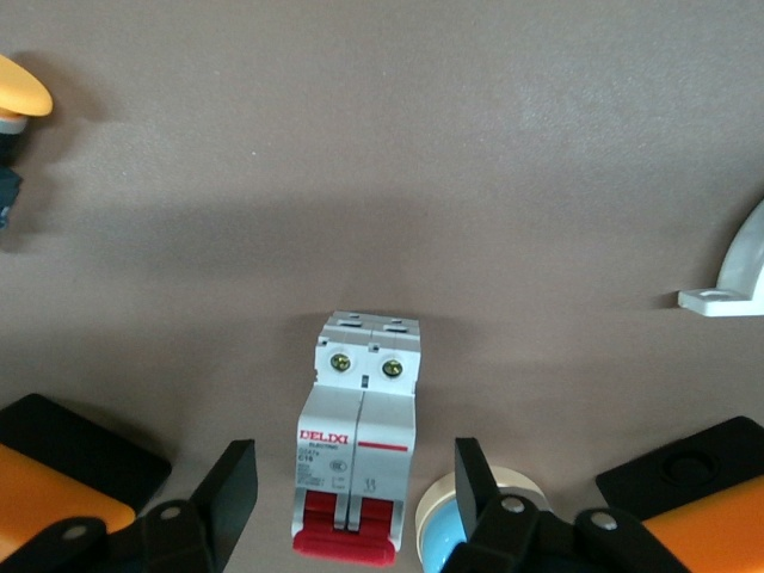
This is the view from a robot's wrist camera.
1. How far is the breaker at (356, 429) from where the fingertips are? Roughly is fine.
3 centimetres from the fingertips.
